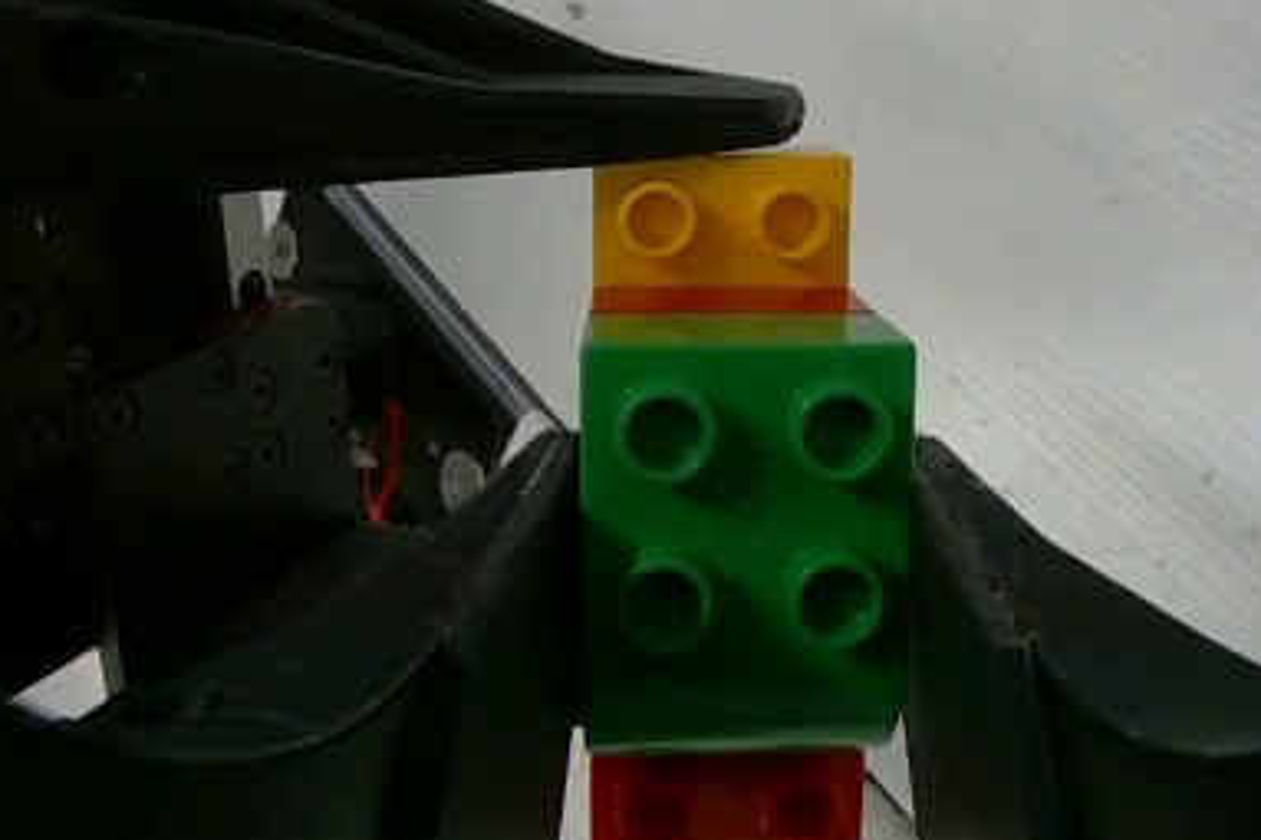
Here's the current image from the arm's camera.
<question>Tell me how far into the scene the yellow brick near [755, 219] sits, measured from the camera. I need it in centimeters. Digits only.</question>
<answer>15.3</answer>
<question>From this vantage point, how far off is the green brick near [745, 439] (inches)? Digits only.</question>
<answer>5.0</answer>
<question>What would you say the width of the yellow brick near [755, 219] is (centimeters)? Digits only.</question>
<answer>1.5</answer>
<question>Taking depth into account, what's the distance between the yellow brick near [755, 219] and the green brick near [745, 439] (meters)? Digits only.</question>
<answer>0.035</answer>
